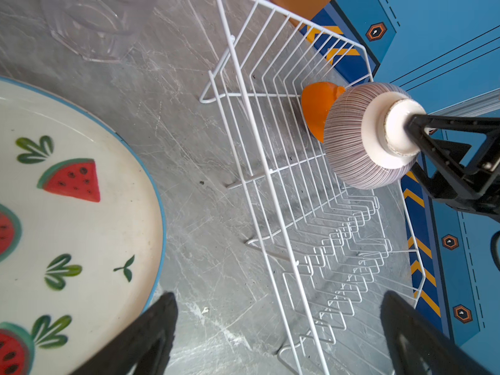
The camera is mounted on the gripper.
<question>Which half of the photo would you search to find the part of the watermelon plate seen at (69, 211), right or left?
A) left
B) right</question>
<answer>A</answer>
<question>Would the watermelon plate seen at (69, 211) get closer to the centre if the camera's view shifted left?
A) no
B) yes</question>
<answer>B</answer>
